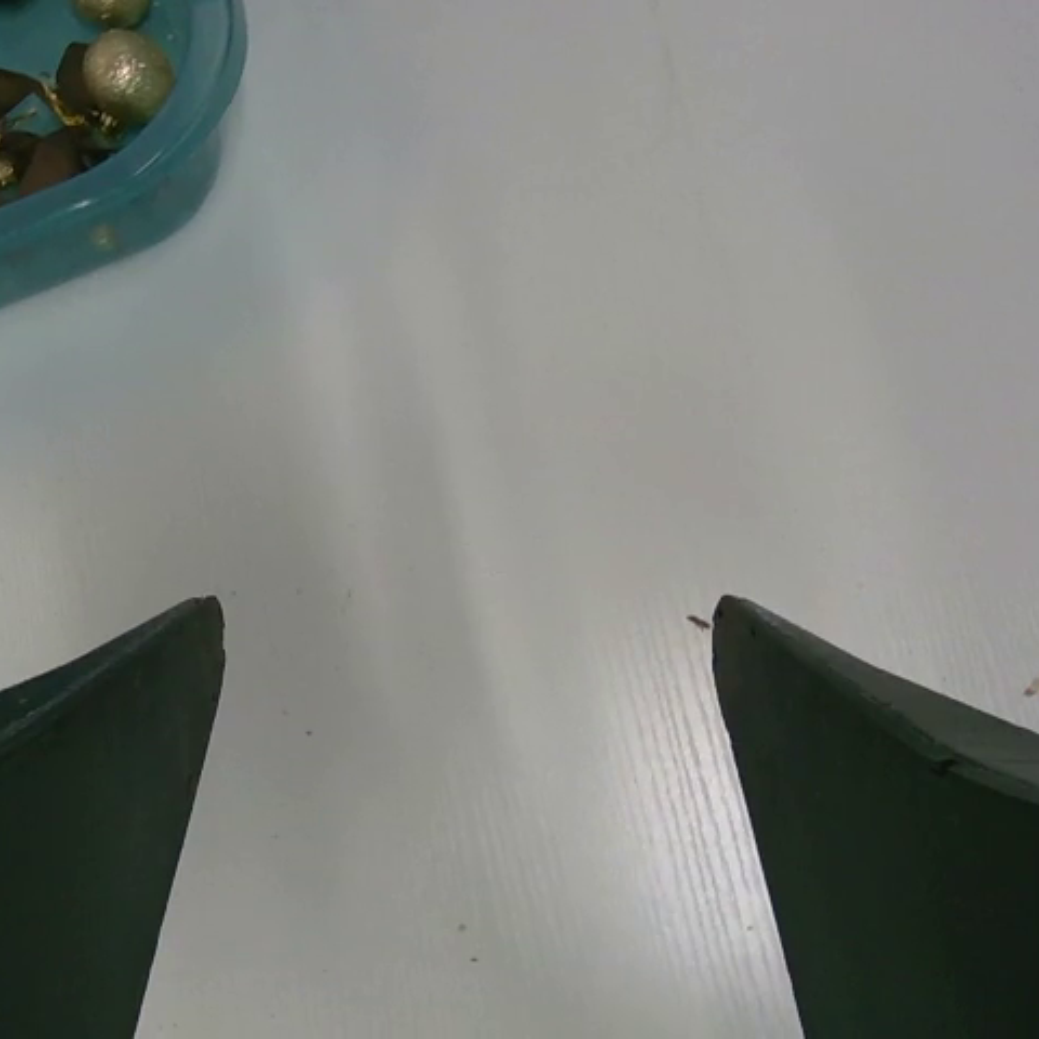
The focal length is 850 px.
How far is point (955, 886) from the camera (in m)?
0.074
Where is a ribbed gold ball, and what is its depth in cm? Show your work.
Location: (126, 70)
Endpoints: (100, 109), (151, 42)
Span in pixels = √((151 - 100)² + (109 - 42)²) = 84 px
True span ≈ 3.8 cm
Distance = focal length · true span / span in pixels = 850 · 3.8 / 84 = 38.5 cm
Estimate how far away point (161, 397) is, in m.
0.382
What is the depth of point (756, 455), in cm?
36.4
